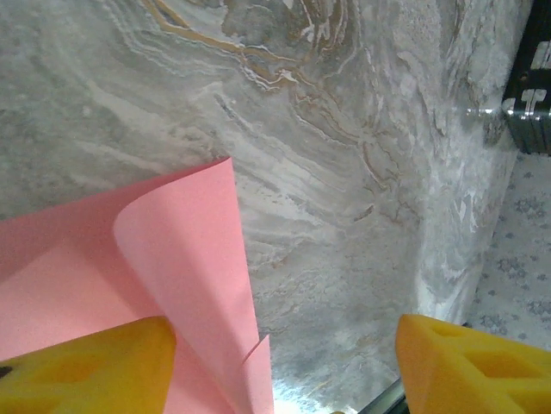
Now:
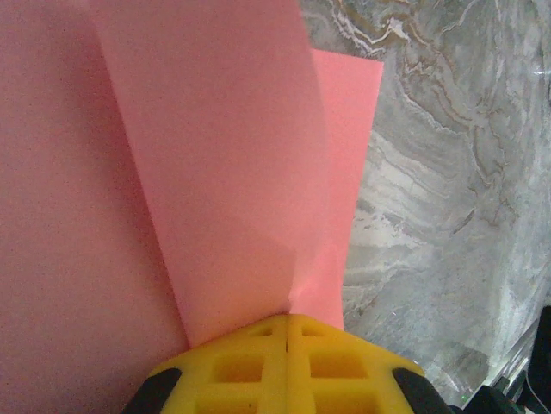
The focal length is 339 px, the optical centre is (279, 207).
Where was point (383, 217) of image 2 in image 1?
[287, 197]
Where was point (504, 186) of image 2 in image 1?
[402, 191]
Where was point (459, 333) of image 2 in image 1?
[374, 310]
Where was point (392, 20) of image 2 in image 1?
[283, 70]
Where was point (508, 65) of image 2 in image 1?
[388, 101]
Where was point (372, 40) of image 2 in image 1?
[269, 82]
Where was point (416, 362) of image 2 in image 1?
[331, 324]
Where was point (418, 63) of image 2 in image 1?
[306, 96]
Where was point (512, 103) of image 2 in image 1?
[398, 128]
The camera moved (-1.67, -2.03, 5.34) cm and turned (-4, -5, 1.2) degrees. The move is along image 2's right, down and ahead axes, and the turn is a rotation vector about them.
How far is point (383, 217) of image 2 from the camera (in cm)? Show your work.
Match in image 1: (287, 197)
Lens distortion: small
Corrected for the turn = (287, 197) rotated by (4, 5, -1.2) degrees = (316, 173)
Shift in x = 316 - 383 = -67 px
Pixels from centre = 316 - 279 = 37 px
Depth = (focal length * move right - pixels from centre * move ahead) / shift = (339 * (-1.67) - 37 * 5.34) / (-67) = (-566.13 - 197.58) / (-67) = -763.71 / (-67) = 11.4 cm
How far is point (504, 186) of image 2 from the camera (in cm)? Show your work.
Match in image 1: (402, 191)
Lens distortion: small
Corrected for the turn = (402, 191) rotated by (4, 5, -1.2) degrees = (437, 163)
Shift in x = 437 - 504 = -67 px
Pixels from centre = 437 - 279 = 158 px
Depth = (focal length * move right - pixels from centre * move ahead) / shift = (339 * (-1.67) - 158 * 5.34) / (-67) = (-566.13 - 843.72) / (-67) = -1409.85 / (-67) = 21.0 cm
